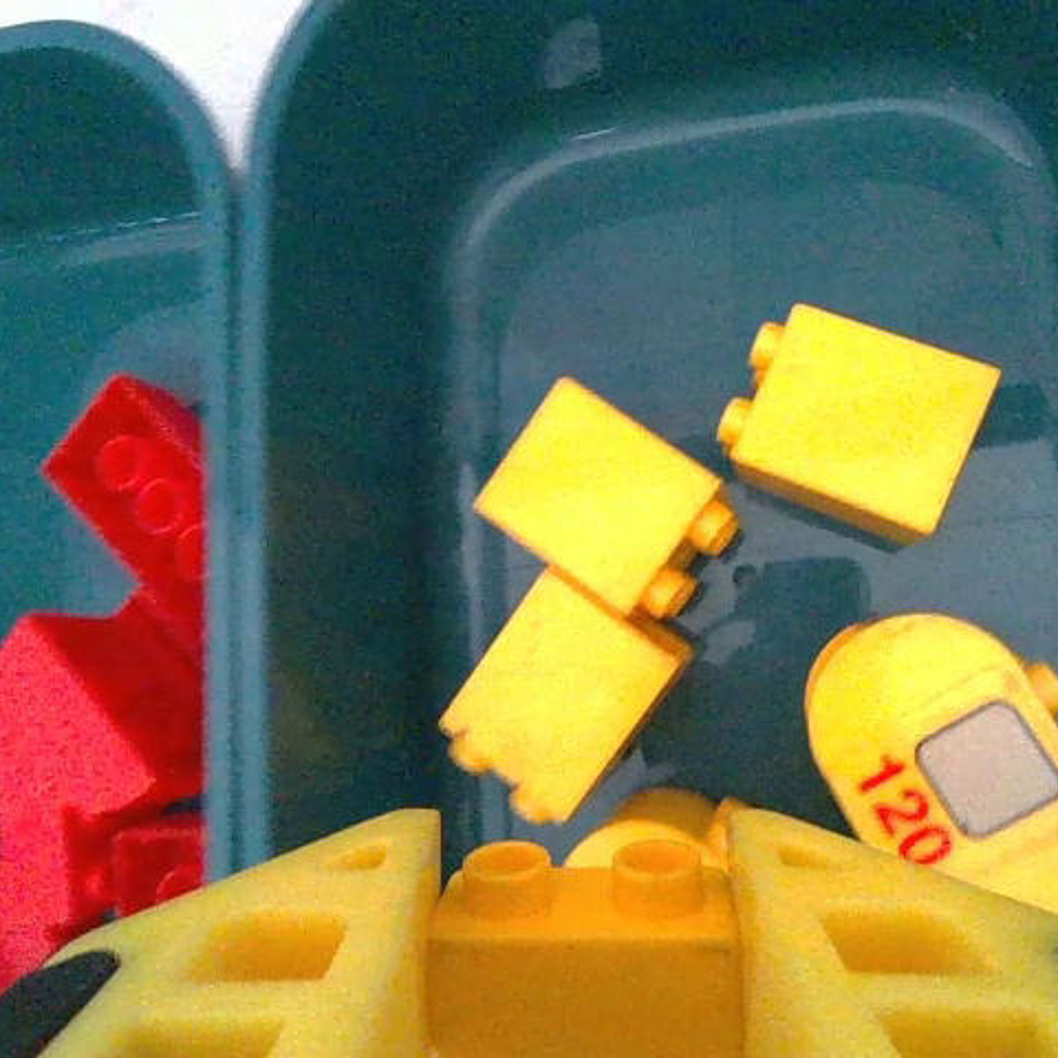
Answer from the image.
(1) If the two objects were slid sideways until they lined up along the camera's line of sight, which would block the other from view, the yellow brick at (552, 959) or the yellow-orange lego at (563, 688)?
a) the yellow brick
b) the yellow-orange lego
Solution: a)
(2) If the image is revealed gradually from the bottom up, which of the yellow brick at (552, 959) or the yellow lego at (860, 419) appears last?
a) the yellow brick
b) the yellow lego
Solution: b)
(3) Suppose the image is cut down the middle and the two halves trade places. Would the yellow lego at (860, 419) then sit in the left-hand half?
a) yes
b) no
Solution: a)
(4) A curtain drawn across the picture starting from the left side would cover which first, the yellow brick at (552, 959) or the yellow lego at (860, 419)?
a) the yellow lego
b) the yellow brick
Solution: b)
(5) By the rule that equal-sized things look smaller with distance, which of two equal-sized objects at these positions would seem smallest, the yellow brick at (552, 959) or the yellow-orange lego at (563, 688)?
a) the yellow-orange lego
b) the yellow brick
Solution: a)
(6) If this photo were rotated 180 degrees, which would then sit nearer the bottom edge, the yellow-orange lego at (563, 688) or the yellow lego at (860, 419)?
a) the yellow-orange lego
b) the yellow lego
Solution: b)
